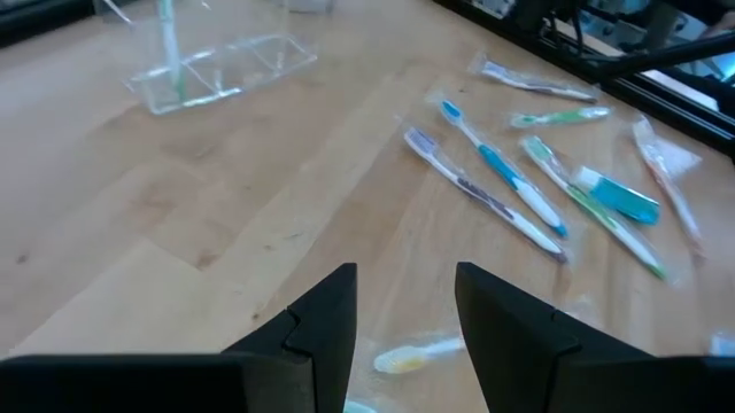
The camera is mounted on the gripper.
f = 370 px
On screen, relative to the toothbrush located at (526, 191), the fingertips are lower.
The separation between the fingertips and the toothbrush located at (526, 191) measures 28 cm.
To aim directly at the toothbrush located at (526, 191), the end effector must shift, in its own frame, down.
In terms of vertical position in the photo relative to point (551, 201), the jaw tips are further down.
